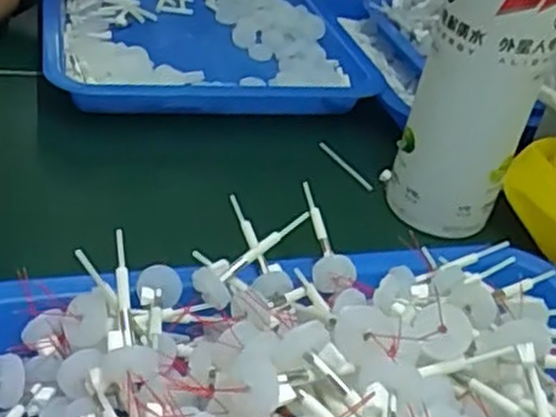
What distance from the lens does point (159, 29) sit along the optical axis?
0.70 metres

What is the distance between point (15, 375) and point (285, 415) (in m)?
0.12

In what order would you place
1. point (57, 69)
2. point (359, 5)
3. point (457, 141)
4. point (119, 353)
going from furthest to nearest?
point (359, 5)
point (57, 69)
point (457, 141)
point (119, 353)

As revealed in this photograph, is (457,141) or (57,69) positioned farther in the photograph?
(57,69)

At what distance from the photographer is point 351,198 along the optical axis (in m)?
0.54

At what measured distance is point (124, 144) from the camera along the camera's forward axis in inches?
21.02

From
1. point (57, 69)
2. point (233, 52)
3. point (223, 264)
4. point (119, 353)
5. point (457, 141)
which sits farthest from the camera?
point (233, 52)

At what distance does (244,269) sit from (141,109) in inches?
8.71

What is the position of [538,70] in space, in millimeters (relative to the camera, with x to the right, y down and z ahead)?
(146, -78, 440)

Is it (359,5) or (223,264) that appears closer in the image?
(223,264)

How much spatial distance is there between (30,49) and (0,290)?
1.156 ft

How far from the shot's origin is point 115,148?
0.53 m

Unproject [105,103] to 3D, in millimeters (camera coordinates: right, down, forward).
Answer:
(-124, -76, 538)

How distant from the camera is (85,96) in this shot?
52.9cm

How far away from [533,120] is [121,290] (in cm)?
37.4

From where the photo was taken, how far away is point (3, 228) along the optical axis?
0.54 m

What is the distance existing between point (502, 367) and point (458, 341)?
3.5 cm

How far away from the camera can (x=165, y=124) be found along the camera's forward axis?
0.56 m

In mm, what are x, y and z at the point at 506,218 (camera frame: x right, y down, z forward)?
(150, 6, 521)

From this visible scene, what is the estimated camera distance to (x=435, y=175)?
1.578 feet

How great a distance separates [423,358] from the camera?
0.30 m

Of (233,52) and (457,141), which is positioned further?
(233,52)

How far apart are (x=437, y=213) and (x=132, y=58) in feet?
0.85
